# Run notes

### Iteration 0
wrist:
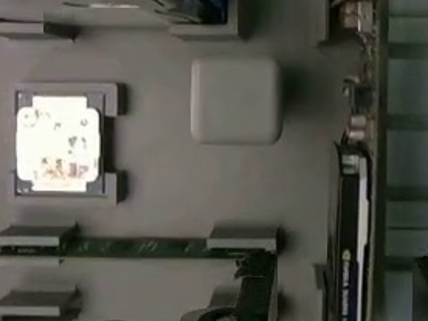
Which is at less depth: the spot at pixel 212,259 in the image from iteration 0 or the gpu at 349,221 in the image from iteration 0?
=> the gpu at 349,221 in the image from iteration 0
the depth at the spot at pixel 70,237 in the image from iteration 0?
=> 34.9 cm

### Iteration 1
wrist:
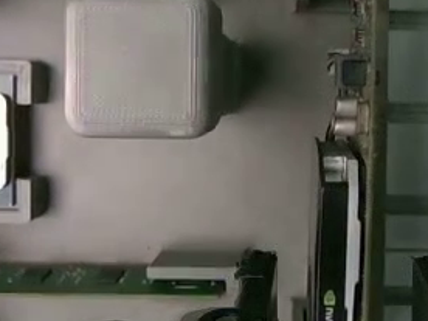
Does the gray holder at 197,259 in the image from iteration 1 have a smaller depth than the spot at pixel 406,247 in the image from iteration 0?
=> yes

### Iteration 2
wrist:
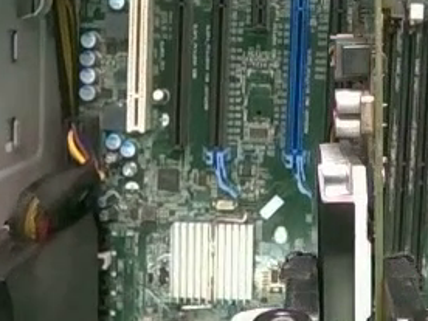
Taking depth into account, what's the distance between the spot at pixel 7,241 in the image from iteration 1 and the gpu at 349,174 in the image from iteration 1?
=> 16.3 cm
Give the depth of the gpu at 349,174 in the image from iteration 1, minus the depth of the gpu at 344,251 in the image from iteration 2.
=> 4.3 cm
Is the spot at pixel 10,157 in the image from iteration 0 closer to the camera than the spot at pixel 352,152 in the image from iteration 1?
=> no
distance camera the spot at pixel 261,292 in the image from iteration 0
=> 12.9 cm
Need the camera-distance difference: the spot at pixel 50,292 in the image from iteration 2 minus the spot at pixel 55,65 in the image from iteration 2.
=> -4.7 cm
